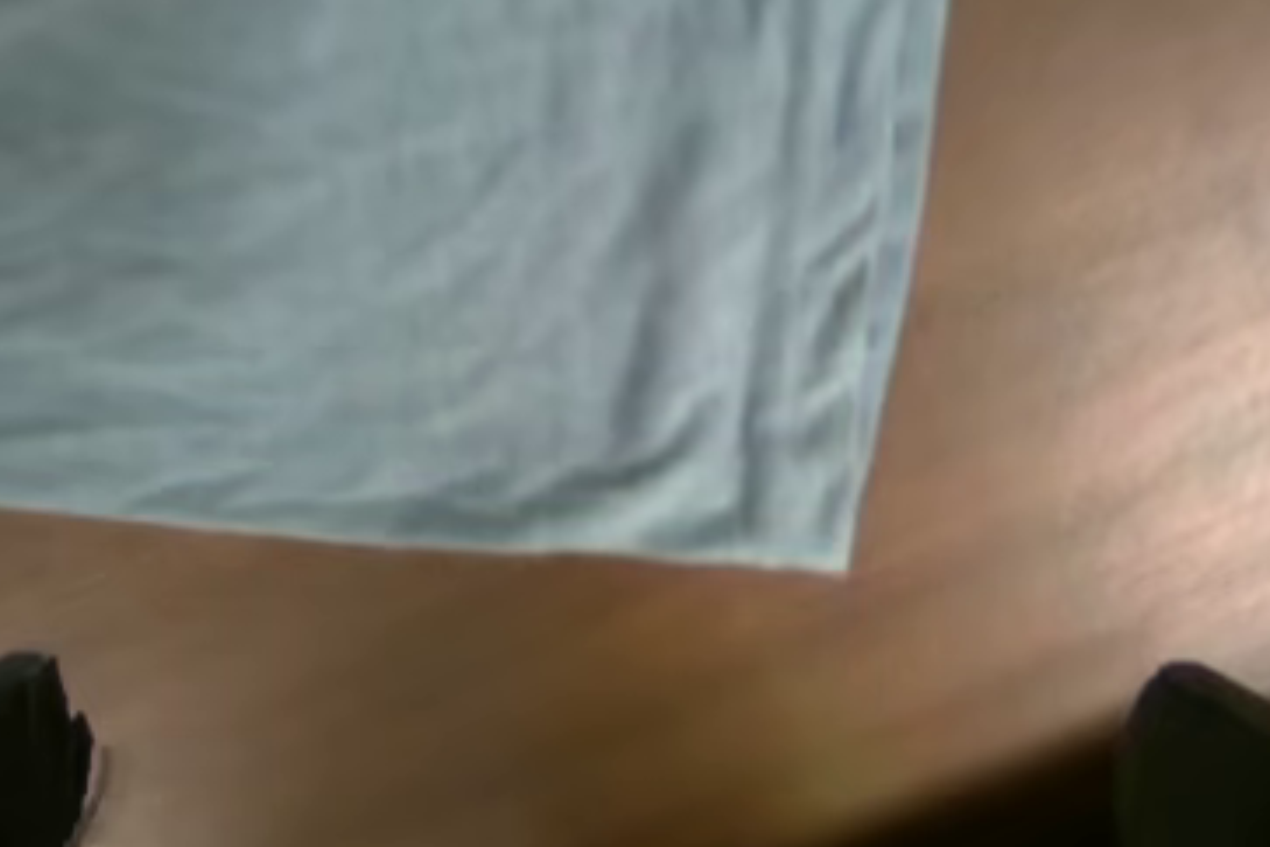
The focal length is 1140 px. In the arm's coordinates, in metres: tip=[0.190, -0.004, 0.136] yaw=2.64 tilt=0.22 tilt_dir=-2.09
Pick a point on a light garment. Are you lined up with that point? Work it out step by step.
Light garment: at (215, 78)
Where the gripper would land: (599, 320)
Offset right in the picture: about -0.077 m
Offset up in the picture: about 0.049 m
Picture right, in the arm's axes = (cos(yaw), sin(yaw)) = (cos(2.64), sin(2.64)) = (-0.877, 0.481)
Picture up, in the arm's axes = (-sin(yaw), cos(yaw)) = (-0.481, -0.877)
Move = offset right * picture right + offset up * picture up = -0.077 * (-0.877, 0.481) + 0.049 * (-0.481, -0.877) = (0.044, -0.080) m
Target = tip + move = (0.190, -0.004) + (0.044, -0.080) = (0.234, -0.084) m
Distance to move = sqrt(0.044^2 + (-0.080)^2) = 0.091 m
Lined up (within 0.02 m)? 0.091 >= 0.02, so no
